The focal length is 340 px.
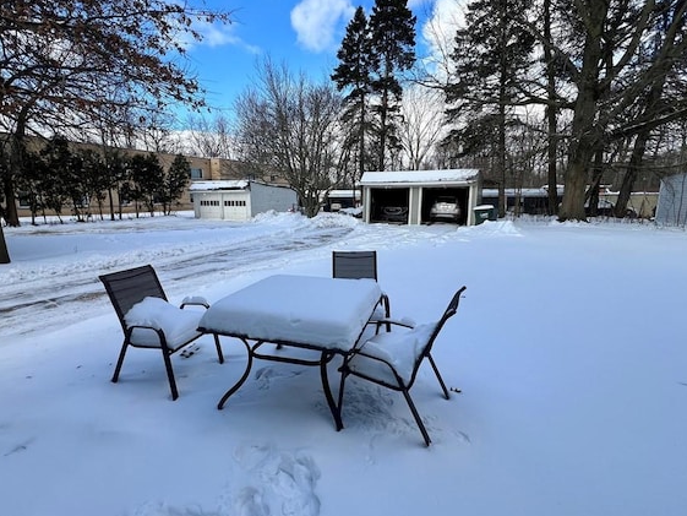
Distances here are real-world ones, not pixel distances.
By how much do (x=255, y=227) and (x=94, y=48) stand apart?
10.7 metres

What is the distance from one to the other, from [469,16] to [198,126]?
26.7 meters

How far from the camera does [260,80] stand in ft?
59.3

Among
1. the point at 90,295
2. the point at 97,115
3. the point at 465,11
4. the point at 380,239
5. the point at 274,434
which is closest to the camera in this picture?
the point at 274,434

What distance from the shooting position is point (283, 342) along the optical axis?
2081mm

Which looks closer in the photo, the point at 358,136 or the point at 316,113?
the point at 316,113

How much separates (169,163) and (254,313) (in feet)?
120

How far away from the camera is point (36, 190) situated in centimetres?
1945

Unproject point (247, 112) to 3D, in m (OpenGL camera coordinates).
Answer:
(-5.48, 8.34, -19.17)

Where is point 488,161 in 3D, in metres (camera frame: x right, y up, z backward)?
(8.75, 5.91, -21.10)

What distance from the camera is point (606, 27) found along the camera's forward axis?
564 inches

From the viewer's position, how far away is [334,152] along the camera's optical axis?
2070cm

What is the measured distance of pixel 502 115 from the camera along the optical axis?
543 inches

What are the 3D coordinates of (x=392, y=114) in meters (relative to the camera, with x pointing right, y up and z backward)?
(3.44, 10.19, -24.26)

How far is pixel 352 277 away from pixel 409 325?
1.68 meters

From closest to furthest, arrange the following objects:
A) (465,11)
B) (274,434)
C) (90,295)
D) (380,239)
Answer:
(274,434)
(90,295)
(380,239)
(465,11)

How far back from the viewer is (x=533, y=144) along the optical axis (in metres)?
15.1

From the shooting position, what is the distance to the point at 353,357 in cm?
240

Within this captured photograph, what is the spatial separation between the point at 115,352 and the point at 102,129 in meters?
6.33

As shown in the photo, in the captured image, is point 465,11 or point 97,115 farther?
point 465,11

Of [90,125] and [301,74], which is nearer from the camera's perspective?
[90,125]

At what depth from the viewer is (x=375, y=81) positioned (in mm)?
23171

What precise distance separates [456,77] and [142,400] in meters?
15.7
